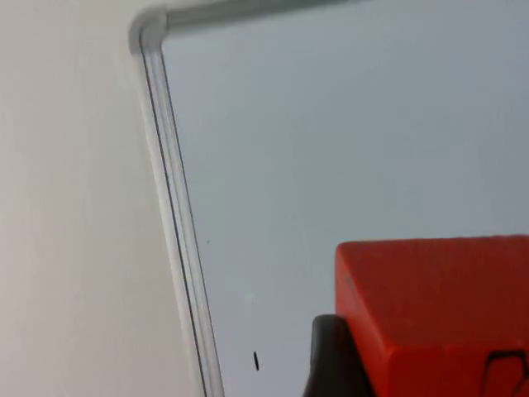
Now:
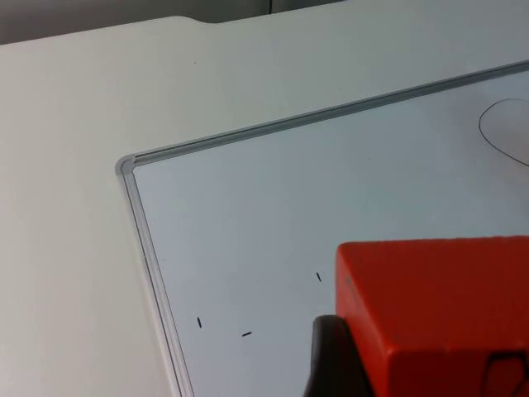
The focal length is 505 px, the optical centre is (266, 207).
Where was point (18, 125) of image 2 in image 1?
out of view
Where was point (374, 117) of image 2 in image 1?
out of view
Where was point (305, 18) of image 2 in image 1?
out of view
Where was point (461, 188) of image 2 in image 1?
out of view
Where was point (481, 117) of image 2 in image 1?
out of view
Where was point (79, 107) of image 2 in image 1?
out of view
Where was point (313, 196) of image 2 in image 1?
[451, 150]
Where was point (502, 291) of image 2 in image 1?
on the gripper
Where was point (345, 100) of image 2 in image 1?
out of view
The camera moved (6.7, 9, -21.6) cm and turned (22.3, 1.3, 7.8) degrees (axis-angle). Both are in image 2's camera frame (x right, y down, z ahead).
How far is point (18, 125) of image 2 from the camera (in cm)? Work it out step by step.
Same point in image 1: out of view, so can't triangulate
Depth by eye ≈ 58.5 cm
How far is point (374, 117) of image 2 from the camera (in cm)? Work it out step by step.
Same point in image 1: out of view, so can't triangulate
Depth by eye ≈ 61.7 cm
